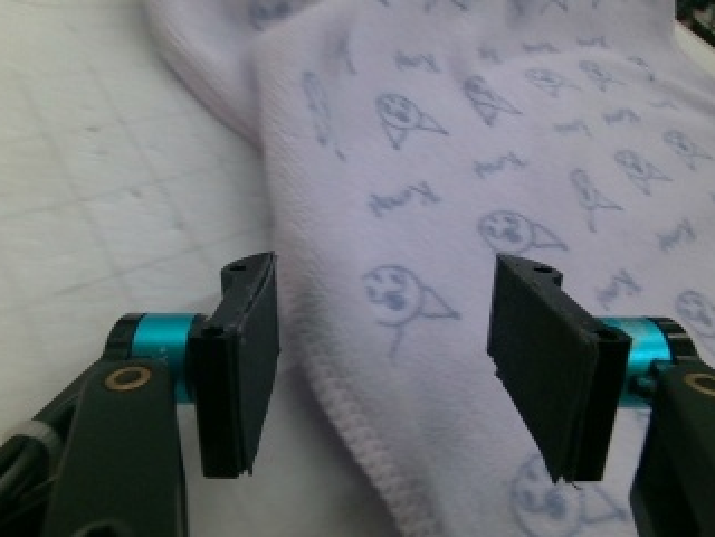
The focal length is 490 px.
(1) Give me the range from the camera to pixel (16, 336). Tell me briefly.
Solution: 95 mm from the camera.
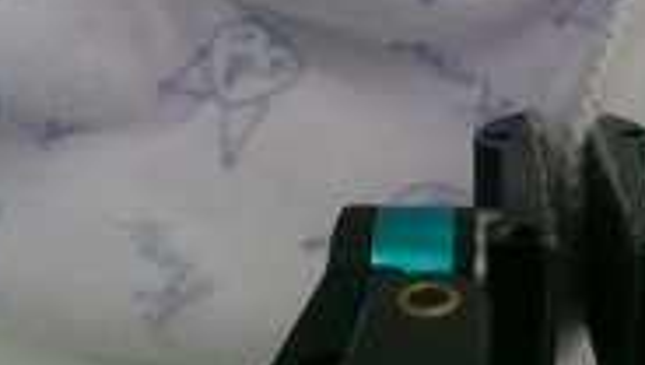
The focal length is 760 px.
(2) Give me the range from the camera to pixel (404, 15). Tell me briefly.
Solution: 136 mm from the camera.
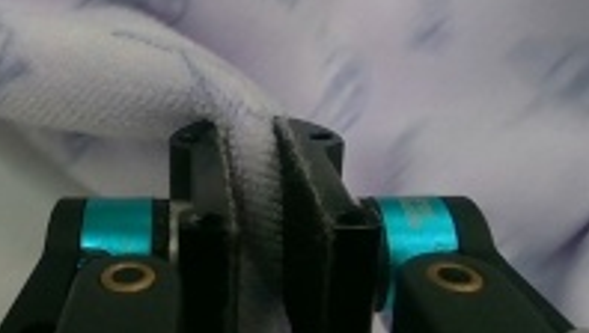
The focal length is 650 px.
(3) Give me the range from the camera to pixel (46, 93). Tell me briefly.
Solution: 116 mm from the camera.
